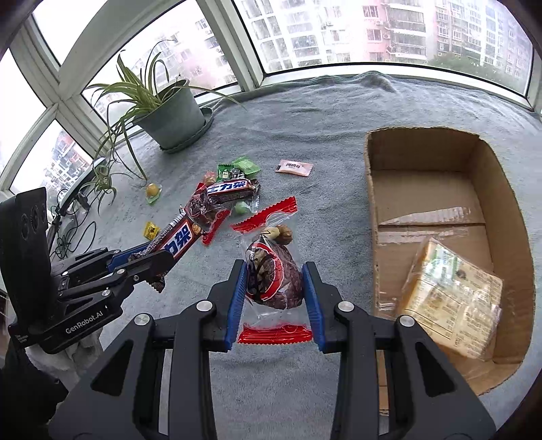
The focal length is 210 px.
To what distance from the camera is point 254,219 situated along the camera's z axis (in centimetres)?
13.7

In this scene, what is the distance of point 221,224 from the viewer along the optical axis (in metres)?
0.272

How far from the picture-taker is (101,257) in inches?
5.81

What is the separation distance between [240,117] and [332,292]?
406 millimetres

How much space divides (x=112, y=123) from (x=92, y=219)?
463mm

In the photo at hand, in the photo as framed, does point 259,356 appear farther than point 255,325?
Yes

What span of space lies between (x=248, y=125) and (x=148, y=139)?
0.376 metres

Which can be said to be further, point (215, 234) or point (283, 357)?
point (215, 234)

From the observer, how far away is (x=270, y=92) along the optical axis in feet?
1.386

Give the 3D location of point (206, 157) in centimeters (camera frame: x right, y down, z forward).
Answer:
(-12.2, -10.5, 36.5)

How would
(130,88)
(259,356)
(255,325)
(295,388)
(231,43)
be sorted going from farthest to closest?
(231,43), (130,88), (259,356), (295,388), (255,325)

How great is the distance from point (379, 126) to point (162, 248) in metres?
0.334

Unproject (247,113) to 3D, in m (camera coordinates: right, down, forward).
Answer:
(-0.053, -0.214, 0.405)

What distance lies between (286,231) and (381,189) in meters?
0.159

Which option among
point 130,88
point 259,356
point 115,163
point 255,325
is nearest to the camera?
point 255,325

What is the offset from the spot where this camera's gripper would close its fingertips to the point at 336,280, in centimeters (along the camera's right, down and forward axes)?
(6.3, 2.9, 6.3)

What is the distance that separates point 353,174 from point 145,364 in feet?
0.879

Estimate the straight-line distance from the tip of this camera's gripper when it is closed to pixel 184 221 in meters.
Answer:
0.103

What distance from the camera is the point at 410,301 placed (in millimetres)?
124

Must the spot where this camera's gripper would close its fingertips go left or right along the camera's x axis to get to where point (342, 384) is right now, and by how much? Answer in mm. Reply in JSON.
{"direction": "right", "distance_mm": 21}

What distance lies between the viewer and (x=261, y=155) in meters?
0.317

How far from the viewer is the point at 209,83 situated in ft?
1.557

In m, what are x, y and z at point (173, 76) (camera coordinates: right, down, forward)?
(-0.282, -0.395, 0.452)

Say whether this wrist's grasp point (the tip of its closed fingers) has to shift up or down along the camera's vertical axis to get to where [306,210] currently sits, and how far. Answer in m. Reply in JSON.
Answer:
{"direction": "up", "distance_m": 0.041}

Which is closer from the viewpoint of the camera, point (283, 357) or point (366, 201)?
point (283, 357)

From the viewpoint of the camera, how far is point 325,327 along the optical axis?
0.231 feet

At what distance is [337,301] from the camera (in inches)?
3.27
